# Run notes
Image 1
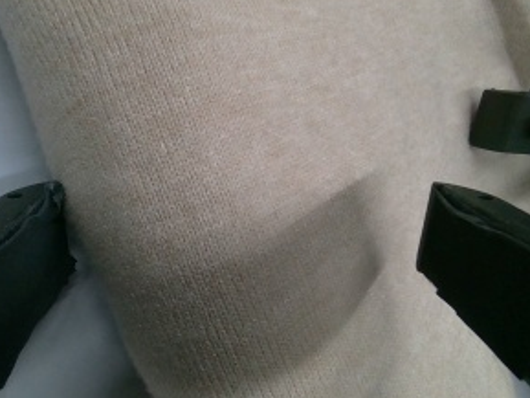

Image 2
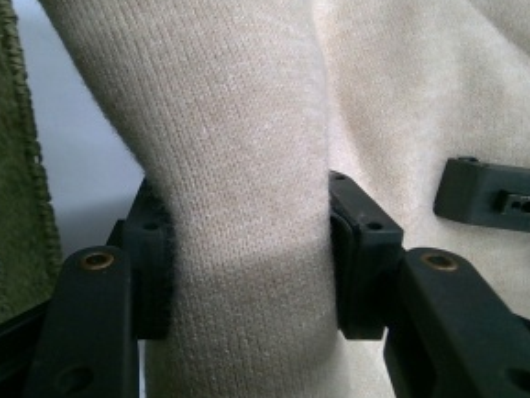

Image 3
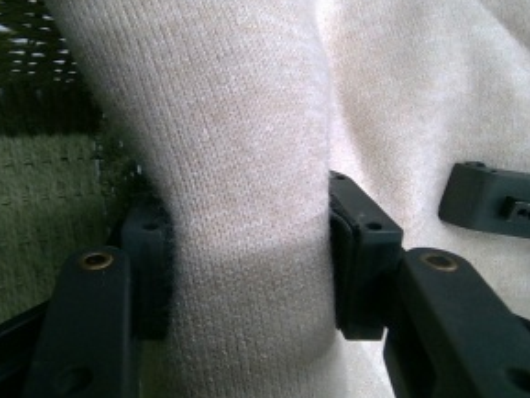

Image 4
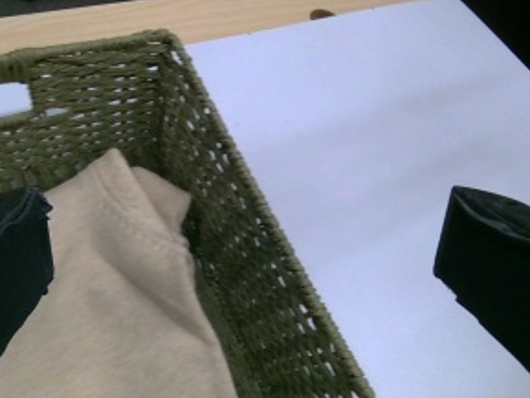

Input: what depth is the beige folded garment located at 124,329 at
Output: 21.3 cm
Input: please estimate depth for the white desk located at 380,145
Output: 44.2 cm
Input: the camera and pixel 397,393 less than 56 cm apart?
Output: yes
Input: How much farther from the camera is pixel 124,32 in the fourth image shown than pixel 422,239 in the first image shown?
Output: 32.1 cm
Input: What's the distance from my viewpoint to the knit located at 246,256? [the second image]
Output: 7.8 cm
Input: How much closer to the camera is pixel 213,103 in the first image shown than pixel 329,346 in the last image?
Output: 12.1 cm
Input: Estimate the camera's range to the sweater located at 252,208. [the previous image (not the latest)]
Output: 7.8 cm
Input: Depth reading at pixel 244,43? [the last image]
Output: 44.5 cm
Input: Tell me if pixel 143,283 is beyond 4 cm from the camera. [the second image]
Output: yes
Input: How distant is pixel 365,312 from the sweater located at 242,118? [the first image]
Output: 5.1 cm
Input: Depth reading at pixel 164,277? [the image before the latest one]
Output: 7.9 cm
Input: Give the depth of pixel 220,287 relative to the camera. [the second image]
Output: 7.8 cm
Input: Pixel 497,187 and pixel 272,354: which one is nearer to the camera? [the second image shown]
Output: pixel 272,354
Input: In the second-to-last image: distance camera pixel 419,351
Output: 7.3 cm
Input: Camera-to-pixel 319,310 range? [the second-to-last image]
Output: 8.0 cm
